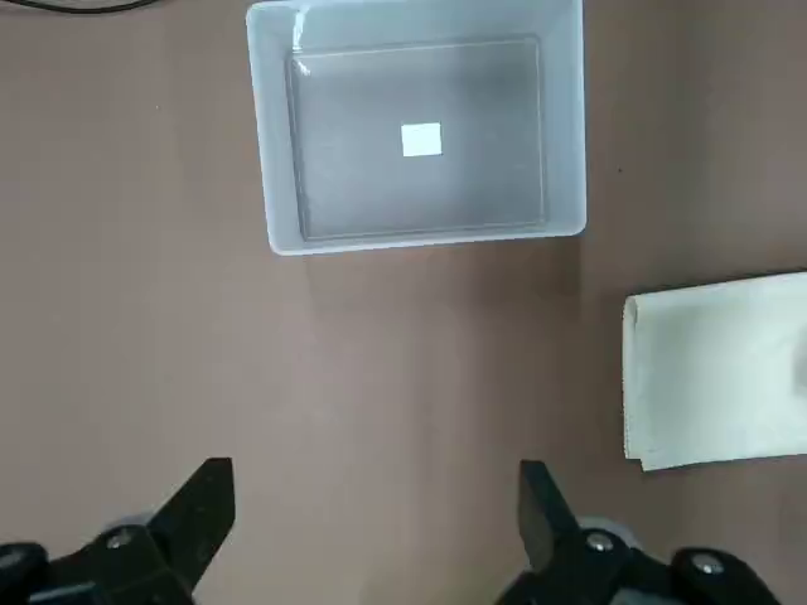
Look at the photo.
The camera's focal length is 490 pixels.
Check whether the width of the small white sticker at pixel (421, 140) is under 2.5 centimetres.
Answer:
No.
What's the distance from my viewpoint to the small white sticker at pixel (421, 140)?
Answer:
~58.0 centimetres.
